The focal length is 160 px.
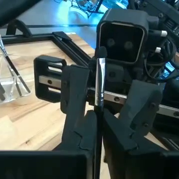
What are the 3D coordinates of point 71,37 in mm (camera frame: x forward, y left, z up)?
(720, 80, 230)

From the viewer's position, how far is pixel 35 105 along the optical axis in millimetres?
385

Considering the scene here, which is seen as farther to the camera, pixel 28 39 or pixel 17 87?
pixel 28 39

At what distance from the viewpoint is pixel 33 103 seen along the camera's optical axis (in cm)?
38.4

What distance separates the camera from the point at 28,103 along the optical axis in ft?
1.243

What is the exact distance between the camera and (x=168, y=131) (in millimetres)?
174

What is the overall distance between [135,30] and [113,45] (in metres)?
0.026

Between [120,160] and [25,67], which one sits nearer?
[120,160]

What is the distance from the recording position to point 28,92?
39.9 cm

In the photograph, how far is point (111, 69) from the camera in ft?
0.553

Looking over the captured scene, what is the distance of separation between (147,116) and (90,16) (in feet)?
13.476

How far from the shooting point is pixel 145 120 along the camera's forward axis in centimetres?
15.2

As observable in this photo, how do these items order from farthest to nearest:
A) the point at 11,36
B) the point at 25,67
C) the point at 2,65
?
the point at 11,36 → the point at 25,67 → the point at 2,65

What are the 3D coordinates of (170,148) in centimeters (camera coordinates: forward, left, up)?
(49.4, -24.7, -18.2)

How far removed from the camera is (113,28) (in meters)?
0.164

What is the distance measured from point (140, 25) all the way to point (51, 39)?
1.750 ft

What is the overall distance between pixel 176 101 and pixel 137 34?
78 mm

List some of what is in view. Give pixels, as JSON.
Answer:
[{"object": "thin dark makeup brush", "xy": [100, 82]}]
